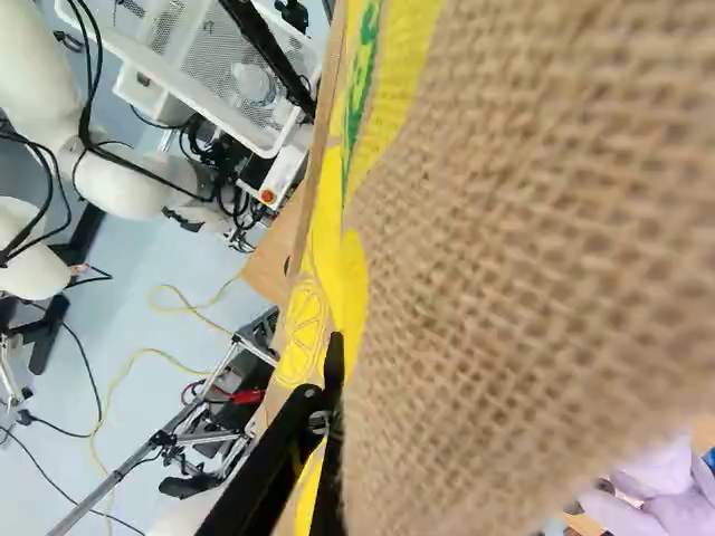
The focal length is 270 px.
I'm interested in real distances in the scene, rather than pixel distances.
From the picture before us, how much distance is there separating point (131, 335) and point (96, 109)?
109.3cm

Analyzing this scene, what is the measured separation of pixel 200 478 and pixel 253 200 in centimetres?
90.2

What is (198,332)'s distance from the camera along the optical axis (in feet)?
4.47

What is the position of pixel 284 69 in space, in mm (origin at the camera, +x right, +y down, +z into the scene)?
(-108, -276, 352)

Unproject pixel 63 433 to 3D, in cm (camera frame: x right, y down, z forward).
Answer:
(-186.7, 95.7, 158.4)

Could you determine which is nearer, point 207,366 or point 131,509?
point 207,366

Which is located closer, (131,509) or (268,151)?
(268,151)

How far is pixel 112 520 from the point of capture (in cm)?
169.1

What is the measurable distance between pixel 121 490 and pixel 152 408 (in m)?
0.71

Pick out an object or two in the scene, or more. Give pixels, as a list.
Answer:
- bag (514, 223)

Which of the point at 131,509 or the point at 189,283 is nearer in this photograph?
the point at 189,283

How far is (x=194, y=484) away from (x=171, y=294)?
2.847 ft

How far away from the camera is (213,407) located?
0.87 m

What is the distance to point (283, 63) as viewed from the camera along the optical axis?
34.2cm

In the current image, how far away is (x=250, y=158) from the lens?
70.2 centimetres

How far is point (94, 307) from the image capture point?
1.39 meters

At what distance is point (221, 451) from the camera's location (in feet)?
2.88

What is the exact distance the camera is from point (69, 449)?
1.61 metres
